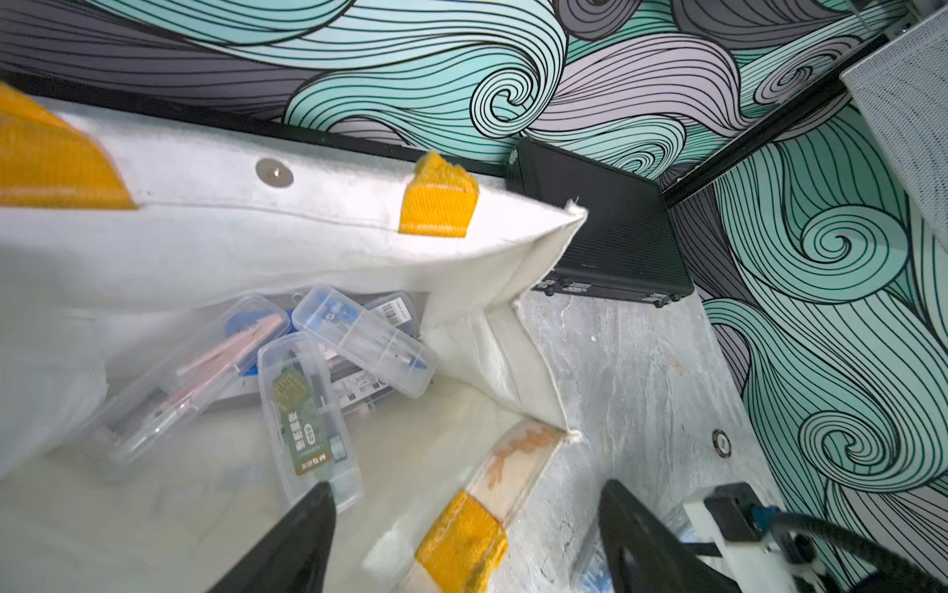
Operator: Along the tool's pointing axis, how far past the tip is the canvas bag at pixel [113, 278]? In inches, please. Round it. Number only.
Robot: 3
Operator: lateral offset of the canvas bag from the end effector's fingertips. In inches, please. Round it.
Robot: 6 left
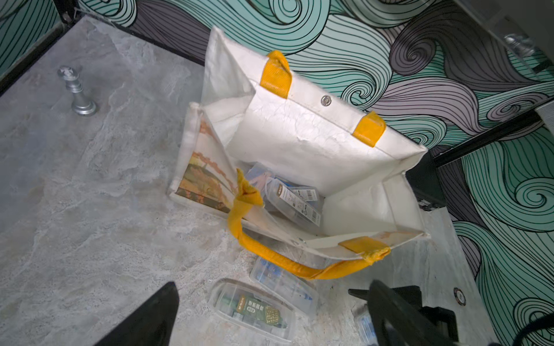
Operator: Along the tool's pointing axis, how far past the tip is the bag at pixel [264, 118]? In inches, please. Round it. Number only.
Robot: 9
